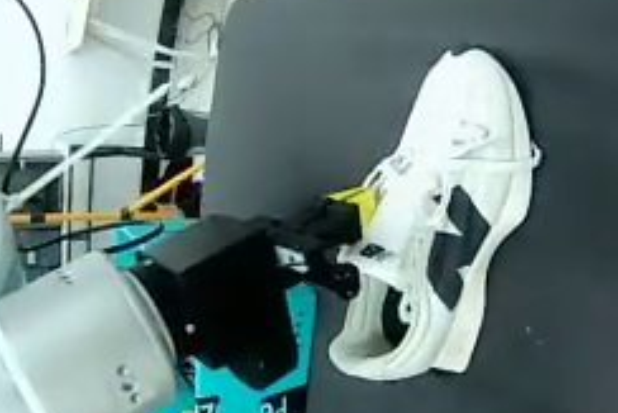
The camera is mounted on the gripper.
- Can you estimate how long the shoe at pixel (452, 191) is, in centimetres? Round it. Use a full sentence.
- Measured along its longest side, the shoe at pixel (452, 191) is about 28 centimetres.
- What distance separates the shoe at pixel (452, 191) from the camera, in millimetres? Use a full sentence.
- The camera sees the shoe at pixel (452, 191) at a depth of 402 millimetres.
